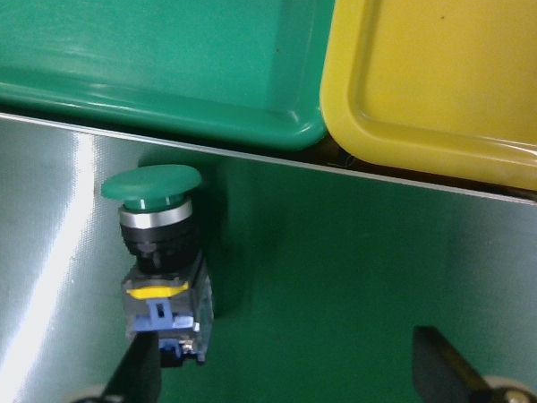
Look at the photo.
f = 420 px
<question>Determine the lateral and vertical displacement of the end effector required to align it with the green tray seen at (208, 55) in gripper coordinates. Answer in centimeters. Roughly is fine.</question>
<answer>4 cm to the left, 12 cm up</answer>
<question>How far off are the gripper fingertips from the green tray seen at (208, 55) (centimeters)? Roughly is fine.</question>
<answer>16 cm</answer>
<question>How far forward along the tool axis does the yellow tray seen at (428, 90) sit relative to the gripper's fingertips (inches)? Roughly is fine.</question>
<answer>4 in</answer>
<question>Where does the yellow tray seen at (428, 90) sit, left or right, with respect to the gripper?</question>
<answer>right</answer>
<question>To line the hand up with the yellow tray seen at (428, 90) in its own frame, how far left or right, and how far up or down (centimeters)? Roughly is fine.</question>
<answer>9 cm to the right, 10 cm up</answer>
